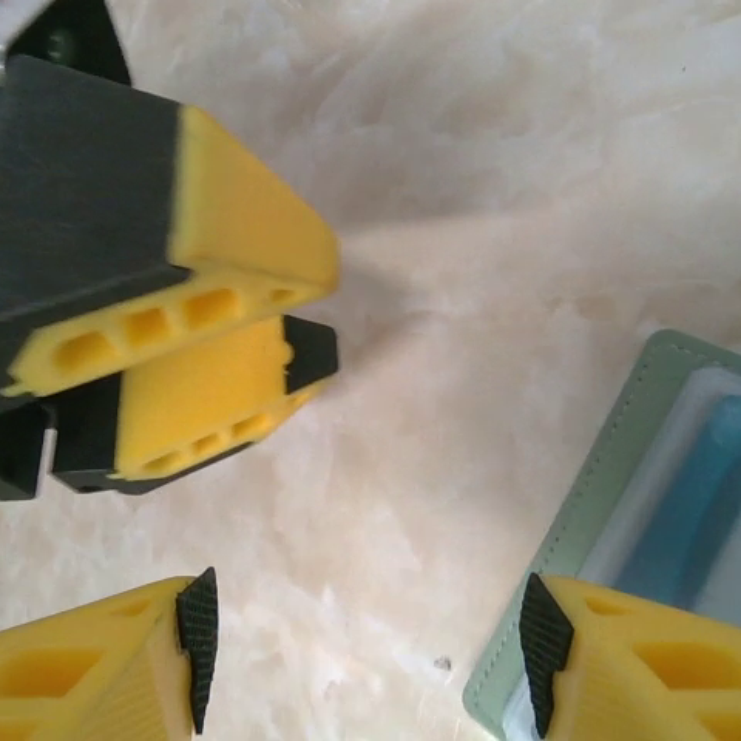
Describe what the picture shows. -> Yellow and black gripper fingers are seen over a cream marbled surface, with another yellow and black gripper at the upper left and a green-bordered item with a blue part at the right.
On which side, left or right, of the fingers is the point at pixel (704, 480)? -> right
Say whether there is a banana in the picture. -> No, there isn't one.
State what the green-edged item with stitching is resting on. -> It is resting on a pale, marble-patterned surface.
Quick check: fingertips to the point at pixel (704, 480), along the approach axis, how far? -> about 3.9 cm
